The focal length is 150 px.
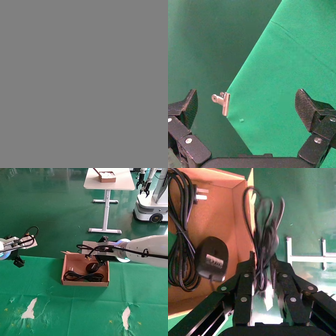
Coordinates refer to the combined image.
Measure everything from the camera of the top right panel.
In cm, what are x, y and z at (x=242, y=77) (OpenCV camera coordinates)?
(-2.4, -1.5, 38.5)

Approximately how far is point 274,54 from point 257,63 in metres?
0.048

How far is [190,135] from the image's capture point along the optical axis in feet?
0.286

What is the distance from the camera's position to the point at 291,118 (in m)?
0.330

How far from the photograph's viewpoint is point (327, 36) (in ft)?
0.844

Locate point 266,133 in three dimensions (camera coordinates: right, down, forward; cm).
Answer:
(3.4, 12.3, 38.2)

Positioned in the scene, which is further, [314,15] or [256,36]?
[256,36]

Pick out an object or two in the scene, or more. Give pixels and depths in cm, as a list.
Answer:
- small metal clip (221, 102): 46.0 cm

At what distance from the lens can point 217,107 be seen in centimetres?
48.0

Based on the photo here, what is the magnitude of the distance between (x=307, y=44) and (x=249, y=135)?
0.273 m

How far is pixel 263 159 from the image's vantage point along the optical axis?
7.4 centimetres

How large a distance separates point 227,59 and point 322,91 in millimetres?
242

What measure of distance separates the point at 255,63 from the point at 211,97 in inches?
8.58

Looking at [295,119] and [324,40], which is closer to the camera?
[324,40]

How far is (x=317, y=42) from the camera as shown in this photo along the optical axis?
0.268m

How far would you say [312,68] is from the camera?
0.282 metres

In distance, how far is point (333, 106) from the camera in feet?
0.901

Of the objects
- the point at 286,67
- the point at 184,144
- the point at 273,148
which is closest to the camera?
the point at 184,144
